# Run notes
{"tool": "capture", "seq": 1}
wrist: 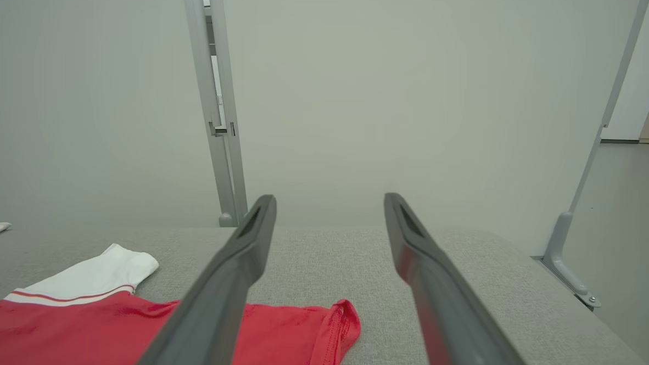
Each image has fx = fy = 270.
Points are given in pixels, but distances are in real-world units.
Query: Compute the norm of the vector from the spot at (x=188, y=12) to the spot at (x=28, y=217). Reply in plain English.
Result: My estimate is 80 centimeters.
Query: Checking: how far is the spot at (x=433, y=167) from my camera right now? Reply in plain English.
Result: 74 centimeters.
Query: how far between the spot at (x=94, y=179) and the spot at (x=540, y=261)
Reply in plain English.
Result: About 136 centimeters apart.
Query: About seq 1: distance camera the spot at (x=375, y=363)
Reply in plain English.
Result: The camera is 25 centimeters from the spot at (x=375, y=363).
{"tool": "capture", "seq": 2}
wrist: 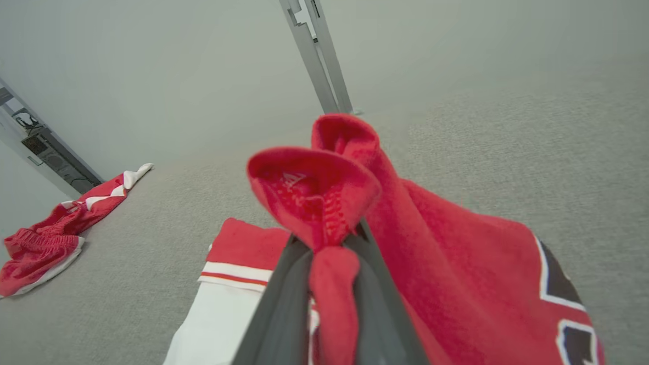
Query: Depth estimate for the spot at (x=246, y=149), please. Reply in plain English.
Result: 44 centimeters or so.
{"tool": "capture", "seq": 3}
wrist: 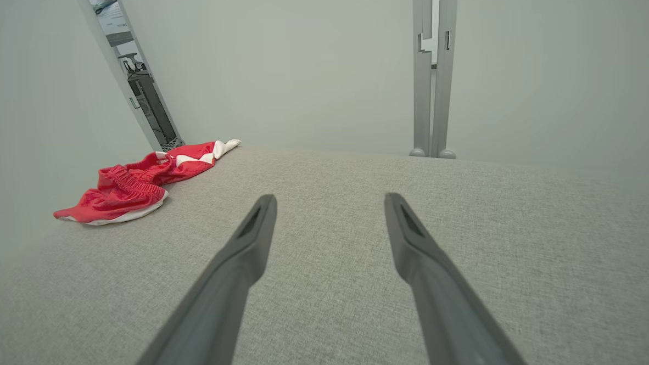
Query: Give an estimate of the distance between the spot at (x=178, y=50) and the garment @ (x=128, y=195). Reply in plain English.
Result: Close to 76 centimeters.
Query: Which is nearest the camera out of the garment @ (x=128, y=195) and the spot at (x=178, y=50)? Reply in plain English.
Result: The garment @ (x=128, y=195) is closer to the camera.
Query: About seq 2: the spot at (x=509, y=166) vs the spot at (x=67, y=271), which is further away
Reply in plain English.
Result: Looks like the spot at (x=67, y=271).
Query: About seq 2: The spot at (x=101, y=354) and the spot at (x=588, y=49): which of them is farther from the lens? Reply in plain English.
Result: That's the spot at (x=588, y=49).
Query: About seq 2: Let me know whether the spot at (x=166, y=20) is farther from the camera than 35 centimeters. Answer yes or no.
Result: Yes.
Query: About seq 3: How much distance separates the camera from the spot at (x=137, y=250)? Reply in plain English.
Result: Depth: 31 centimeters.
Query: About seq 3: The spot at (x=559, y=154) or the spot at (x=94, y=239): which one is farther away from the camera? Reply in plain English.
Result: Probably the spot at (x=559, y=154).
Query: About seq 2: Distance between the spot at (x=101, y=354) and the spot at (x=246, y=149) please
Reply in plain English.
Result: Roughly 30 centimeters.
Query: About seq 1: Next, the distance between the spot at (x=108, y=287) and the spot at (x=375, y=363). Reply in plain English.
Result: The distance is about 32 centimeters.
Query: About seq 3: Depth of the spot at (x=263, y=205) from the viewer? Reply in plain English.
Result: 10 centimeters.
